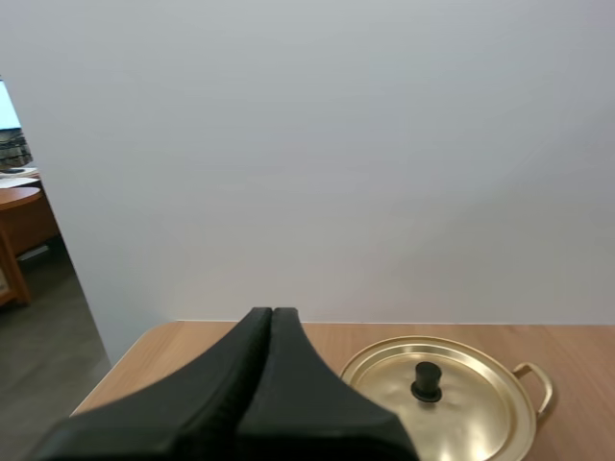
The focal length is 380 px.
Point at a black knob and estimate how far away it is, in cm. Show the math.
Position in the image: (428, 381)
Edges: (426, 361), (426, 402)
Span in the image = 402 - 361 = 41 px
True span: about 3.4 cm
Distance from the camera = focal length * true span / span in the image = 380 * 3.4 / 41 = 31.5 cm
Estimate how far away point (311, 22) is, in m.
0.426
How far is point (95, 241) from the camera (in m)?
0.571
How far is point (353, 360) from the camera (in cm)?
37.7
